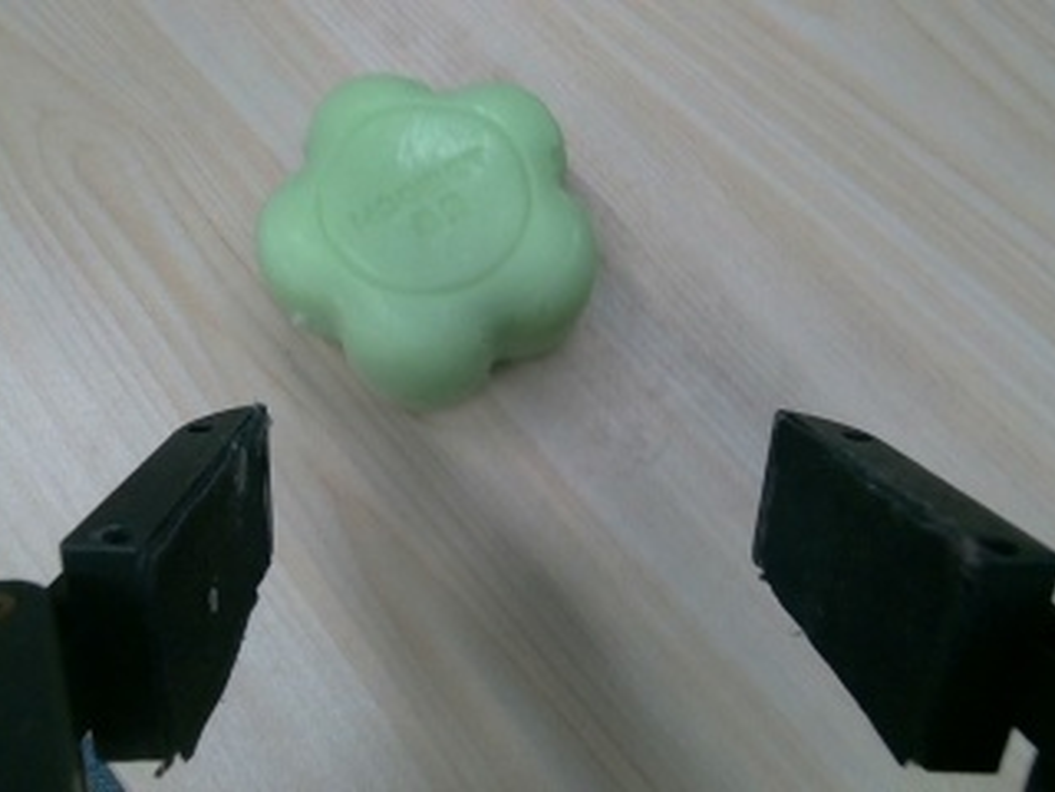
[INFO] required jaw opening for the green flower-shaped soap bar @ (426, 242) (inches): 2.4
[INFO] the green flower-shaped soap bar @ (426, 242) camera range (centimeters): 12.9
